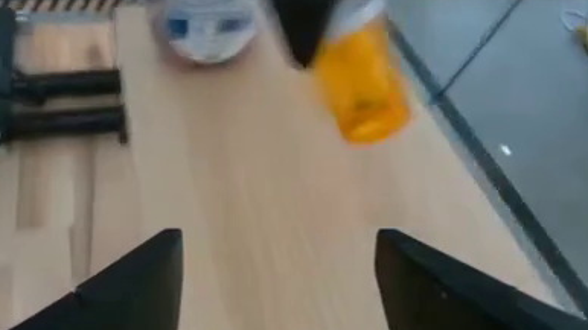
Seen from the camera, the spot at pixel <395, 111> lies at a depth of 25.7 cm.
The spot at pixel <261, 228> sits 25.4 cm from the camera.
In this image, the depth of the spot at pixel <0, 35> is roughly 48.9 cm.
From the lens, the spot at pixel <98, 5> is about 185.8 cm away.
